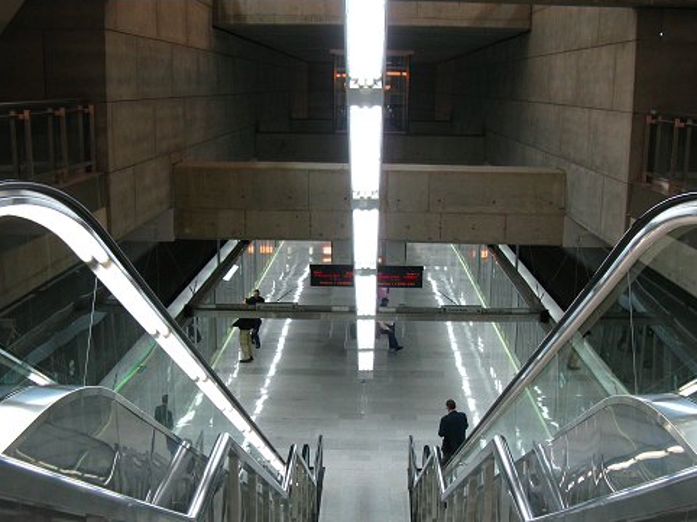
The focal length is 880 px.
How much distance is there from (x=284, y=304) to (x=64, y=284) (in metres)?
10.1

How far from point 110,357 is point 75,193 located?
4.86 meters

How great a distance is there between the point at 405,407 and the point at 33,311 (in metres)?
11.0

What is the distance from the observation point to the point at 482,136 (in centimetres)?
2051

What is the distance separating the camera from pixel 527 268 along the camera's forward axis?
16.2 metres

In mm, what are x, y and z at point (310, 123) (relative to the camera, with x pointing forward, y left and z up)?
(24869, 1074, 3858)

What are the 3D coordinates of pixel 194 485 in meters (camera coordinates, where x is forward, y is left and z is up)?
(4.31, 0.75, -1.09)

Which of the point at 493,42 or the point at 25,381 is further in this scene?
the point at 493,42

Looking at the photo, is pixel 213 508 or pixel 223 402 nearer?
pixel 213 508

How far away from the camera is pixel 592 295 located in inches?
167

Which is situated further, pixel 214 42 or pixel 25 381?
pixel 214 42

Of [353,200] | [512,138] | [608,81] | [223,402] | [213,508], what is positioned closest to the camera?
[213,508]

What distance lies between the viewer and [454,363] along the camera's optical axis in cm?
1697

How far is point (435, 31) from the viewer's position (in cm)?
1696

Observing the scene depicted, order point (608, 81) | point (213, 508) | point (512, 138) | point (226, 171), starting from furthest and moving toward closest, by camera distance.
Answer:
point (512, 138)
point (226, 171)
point (608, 81)
point (213, 508)

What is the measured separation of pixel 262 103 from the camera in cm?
2130

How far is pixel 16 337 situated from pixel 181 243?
11.5 meters

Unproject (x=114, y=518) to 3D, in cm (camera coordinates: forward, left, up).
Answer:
(257, 68, -75)

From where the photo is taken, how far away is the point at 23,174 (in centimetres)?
770

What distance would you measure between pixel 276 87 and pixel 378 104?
18171 mm

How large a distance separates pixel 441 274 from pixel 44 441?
2235 centimetres

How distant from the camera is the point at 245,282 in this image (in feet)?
68.1

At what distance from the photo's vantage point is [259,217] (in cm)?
1320
